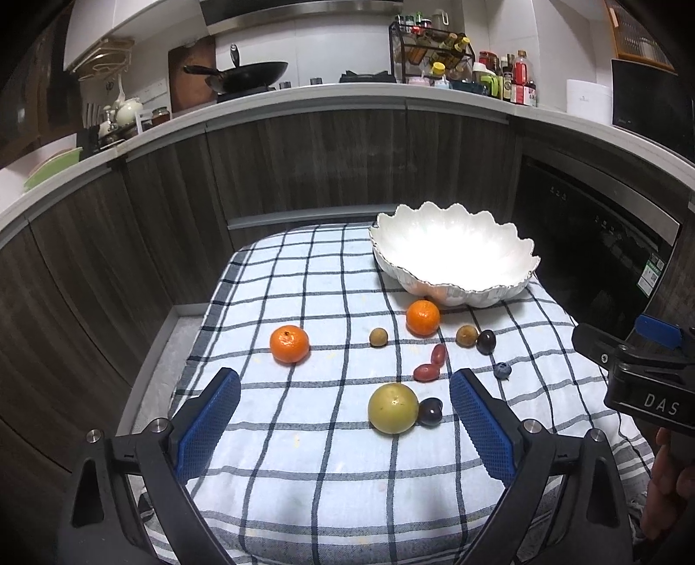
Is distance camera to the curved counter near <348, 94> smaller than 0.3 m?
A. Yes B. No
B
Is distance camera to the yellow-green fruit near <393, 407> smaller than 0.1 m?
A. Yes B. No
B
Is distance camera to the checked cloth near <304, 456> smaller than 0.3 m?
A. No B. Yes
B
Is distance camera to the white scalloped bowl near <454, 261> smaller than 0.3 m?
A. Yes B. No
B
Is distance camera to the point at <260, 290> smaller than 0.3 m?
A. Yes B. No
B
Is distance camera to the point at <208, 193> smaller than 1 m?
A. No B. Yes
B
